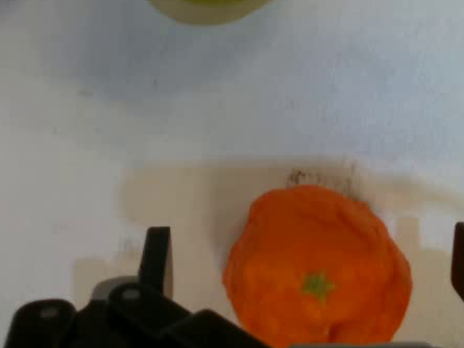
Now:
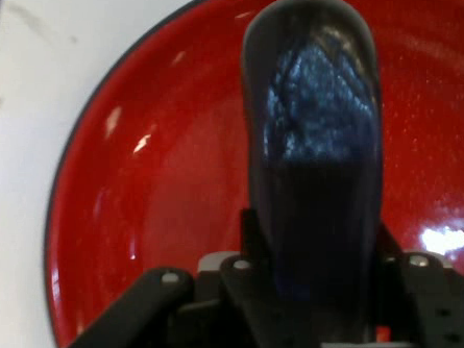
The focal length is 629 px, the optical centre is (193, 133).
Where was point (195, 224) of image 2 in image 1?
out of view
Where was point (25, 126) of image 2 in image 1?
out of view
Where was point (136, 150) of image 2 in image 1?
out of view
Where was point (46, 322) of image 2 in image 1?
out of view
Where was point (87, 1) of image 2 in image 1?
out of view
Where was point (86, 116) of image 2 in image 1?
out of view
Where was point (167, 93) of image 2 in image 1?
out of view
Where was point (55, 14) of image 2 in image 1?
out of view
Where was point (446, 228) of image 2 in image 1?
out of view
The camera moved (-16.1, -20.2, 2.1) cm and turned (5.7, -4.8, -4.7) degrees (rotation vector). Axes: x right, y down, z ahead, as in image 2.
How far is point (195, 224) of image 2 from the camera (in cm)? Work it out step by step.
In image 1: out of view, so can't triangulate
Depth by eye: about 29.5 cm
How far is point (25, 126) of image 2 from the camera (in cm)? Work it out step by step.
In image 1: out of view, so can't triangulate
Depth by eye: about 32.5 cm
